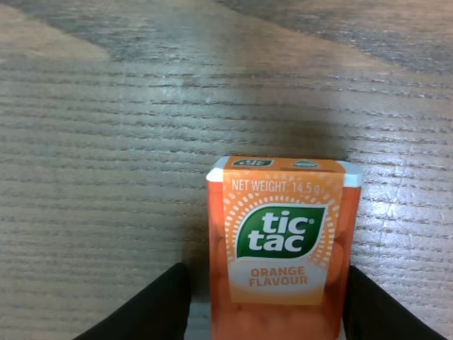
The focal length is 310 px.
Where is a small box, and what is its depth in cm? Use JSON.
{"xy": [285, 199], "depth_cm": 7.3}
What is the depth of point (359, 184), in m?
0.07
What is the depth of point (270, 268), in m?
0.08
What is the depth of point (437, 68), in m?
0.08
